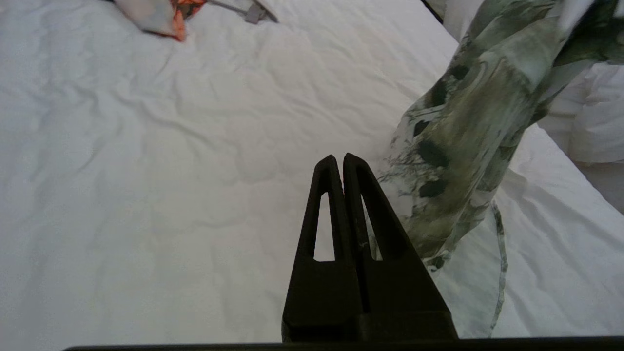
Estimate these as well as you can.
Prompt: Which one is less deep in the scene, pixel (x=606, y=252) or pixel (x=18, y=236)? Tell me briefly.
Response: In the depth comparison of pixel (x=606, y=252) and pixel (x=18, y=236), the closer one is pixel (x=18, y=236).

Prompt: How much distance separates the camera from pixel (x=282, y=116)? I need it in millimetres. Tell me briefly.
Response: The estimated depth of pixel (x=282, y=116) from the camera is 564 mm.

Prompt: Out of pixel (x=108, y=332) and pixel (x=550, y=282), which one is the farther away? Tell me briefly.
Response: Comparing how far pixel (x=108, y=332) and pixel (x=550, y=282) are from the camera, the farther is pixel (x=550, y=282).

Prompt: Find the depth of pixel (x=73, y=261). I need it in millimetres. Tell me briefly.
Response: Pixel (x=73, y=261) appears at a camera distance of 352 mm.

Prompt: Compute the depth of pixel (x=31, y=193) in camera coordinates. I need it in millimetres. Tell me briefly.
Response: Looking through the camera, pixel (x=31, y=193) is about 393 mm away.

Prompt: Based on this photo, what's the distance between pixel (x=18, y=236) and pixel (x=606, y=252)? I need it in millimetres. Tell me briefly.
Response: A straight line from pixel (x=18, y=236) to pixel (x=606, y=252) would be 836 mm long.

